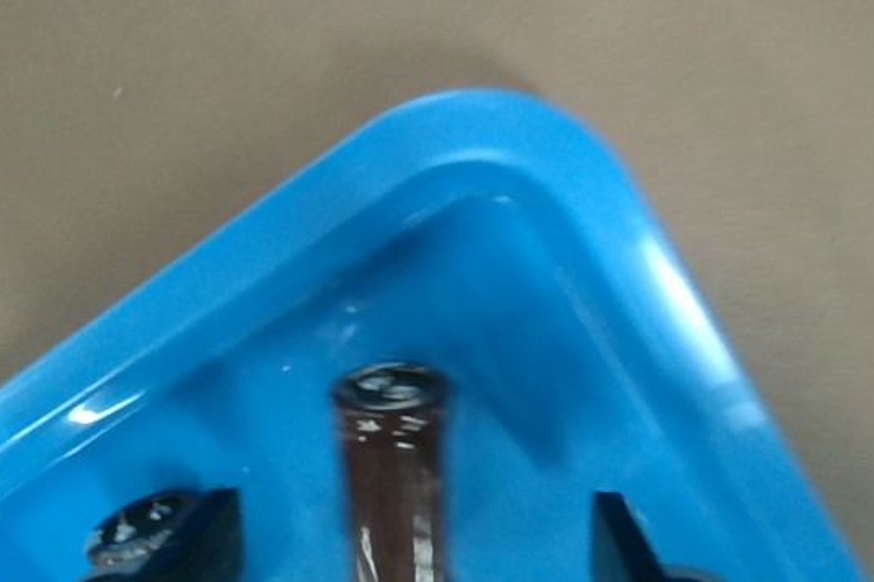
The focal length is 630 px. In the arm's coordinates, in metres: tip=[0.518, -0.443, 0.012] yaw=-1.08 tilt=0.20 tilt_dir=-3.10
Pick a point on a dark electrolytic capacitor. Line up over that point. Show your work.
Dark electrolytic capacitor: pixel (397, 488)
Going straight down, the gripper lands at: (415, 529)
Offset right in the image ≈ -0.003 m
Offset up in the image ≈ 0.018 m
Image right, in the arm's axes = (cos(yaw), sin(yaw)) = (cos(-1.08), sin(-1.08)) = (0.471, -0.882)
Image up, in the arm's axes = (-sin(yaw), cos(yaw)) = (0.882, 0.471)
Move = offset right × image right + offset up × image up = -0.003 × (0.471, -0.882) + 0.018 × (0.882, 0.471) = (0.014, 0.011) m
New position = tip + move = (0.518, -0.443) + (0.014, 0.011) = (0.532, -0.432) m
Length of the move = √(0.014² + 0.011²) = 0.018 m
Lined up to begin with (within 0.02 m)? 0.018 < 0.02, so yes
